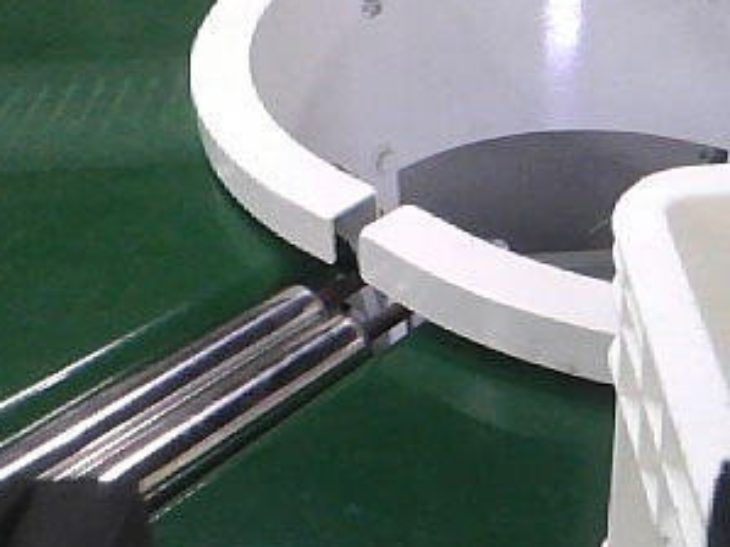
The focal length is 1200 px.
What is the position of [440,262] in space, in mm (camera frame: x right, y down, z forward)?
(38, -6, 605)

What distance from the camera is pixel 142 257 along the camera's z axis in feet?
2.283

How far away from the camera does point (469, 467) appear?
1.799 ft

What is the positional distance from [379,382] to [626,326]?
29.3cm

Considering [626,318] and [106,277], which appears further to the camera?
[106,277]

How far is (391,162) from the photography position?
109.7 centimetres

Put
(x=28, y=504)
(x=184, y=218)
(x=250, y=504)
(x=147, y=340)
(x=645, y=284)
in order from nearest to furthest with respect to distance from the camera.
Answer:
(x=28, y=504) → (x=645, y=284) → (x=250, y=504) → (x=147, y=340) → (x=184, y=218)

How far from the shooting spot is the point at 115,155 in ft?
2.576

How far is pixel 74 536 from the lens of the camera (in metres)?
0.111

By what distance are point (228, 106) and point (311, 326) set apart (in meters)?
0.182

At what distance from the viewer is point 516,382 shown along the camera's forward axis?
23.22 inches

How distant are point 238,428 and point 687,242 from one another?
30.5 centimetres

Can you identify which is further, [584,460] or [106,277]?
[106,277]

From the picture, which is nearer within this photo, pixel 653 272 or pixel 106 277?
pixel 653 272

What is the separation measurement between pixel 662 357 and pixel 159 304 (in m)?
0.425

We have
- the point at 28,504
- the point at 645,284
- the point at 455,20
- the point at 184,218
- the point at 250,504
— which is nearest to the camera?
the point at 28,504

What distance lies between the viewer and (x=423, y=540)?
519 mm

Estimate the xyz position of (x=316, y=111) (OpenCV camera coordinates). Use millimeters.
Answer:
(-39, -131, 970)

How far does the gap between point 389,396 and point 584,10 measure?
1.915 ft

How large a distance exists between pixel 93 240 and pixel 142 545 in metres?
0.607

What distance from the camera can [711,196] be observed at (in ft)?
1.057

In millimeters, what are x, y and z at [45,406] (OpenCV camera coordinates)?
(-157, 65, 605)

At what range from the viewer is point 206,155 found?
0.777 m
